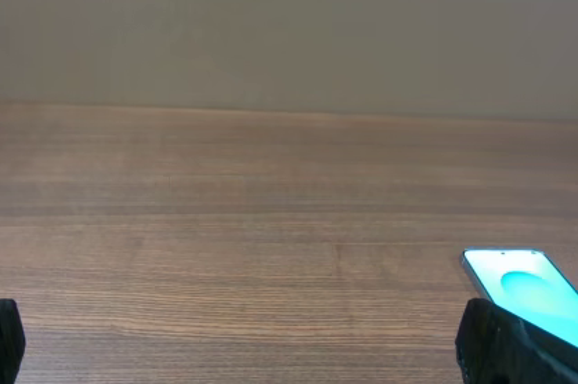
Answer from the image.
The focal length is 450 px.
Tell me whether the jaws would still fall short of the phone located at (517, 279) once pushed 100 millimeters along their axis.
A. Yes
B. No
A. Yes
What lateral offset separates the phone located at (517, 279) from the gripper's fingertips?
A. left by 215 millimeters
B. right by 215 millimeters
B. right by 215 millimeters
